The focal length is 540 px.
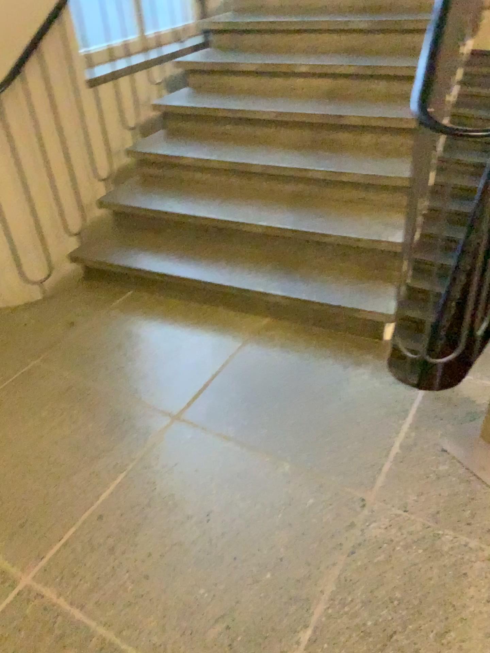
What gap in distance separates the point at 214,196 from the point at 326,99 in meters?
0.83

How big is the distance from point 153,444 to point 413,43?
2399 millimetres

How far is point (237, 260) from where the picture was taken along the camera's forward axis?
8.20 feet

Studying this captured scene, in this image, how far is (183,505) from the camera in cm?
161

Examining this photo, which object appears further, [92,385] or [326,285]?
[326,285]

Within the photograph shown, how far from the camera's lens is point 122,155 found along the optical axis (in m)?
3.27

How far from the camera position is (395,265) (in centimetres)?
231

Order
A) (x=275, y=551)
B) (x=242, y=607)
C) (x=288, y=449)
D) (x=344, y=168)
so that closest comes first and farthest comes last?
(x=242, y=607), (x=275, y=551), (x=288, y=449), (x=344, y=168)

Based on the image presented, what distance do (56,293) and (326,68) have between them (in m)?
1.90

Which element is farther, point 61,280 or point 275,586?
point 61,280

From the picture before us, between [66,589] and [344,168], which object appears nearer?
[66,589]

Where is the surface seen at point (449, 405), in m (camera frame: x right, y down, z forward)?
(0.72, 0.30, 1.88)

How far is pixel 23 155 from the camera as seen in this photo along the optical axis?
2.66 m

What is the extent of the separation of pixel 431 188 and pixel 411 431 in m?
0.81

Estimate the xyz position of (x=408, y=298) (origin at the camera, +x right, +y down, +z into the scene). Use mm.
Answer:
(628, -80, 2055)

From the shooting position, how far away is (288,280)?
2.35 metres

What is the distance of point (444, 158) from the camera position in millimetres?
1838

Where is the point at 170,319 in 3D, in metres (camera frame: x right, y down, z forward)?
(-0.33, 0.00, 2.42)

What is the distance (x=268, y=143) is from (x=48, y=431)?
6.04 ft

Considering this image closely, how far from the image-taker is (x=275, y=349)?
220 centimetres

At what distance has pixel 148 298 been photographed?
2.56m

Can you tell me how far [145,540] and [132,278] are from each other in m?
1.46

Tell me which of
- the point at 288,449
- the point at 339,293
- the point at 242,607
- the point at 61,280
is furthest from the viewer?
the point at 61,280
